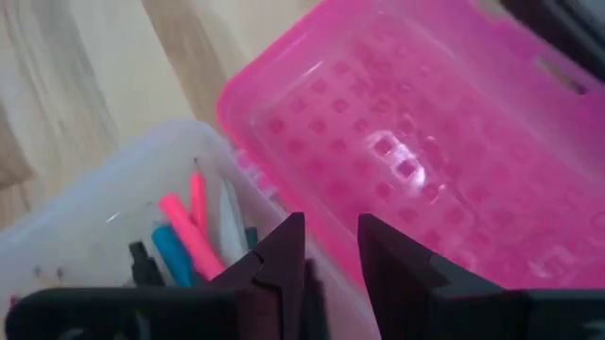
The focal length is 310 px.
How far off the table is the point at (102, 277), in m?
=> About 0.000 metres.
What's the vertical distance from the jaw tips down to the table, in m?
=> About 0.057 metres.
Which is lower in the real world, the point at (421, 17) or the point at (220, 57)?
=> The point at (220, 57).
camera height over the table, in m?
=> About 0.166 metres.
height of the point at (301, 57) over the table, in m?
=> About 0.023 metres.
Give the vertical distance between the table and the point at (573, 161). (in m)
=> About 0.018 metres.
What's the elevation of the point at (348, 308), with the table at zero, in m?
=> About 0.032 metres.
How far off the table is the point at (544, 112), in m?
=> About 0.025 metres.
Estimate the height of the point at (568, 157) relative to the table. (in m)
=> About 0.018 metres.
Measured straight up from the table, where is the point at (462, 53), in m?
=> About 0.024 metres.
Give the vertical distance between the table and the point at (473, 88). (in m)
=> About 0.017 metres.
